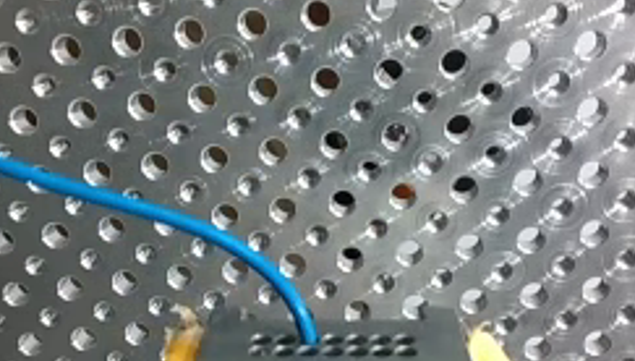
(1) Distance from camera to the surface at 19,43: does it exceed 40 centimeters? Return a boolean.
Solution: False
(2) If you stretched a string from the surface at 427,173 straight to the surface at 620,223, how long would it be?
Solution: 6.5 centimeters
(3) What distance separates the surface at 398,312 from the camera?
Solution: 27.2 centimeters
(4) depth of the surface at 563,333
Solution: 26.9 centimeters
(5) Please report the distance between the lens and the surface at 61,262.
Solution: 27.6 centimeters
